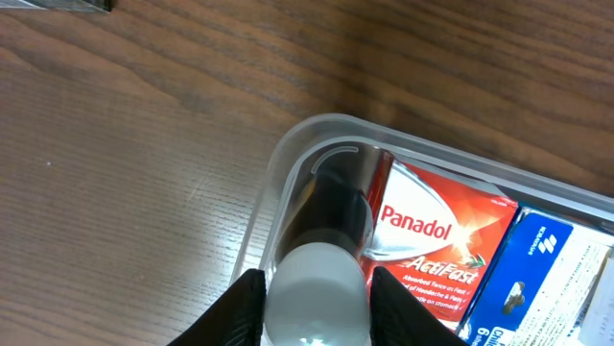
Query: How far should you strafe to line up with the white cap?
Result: right 0.1 inches
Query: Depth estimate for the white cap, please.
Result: 2.7 inches
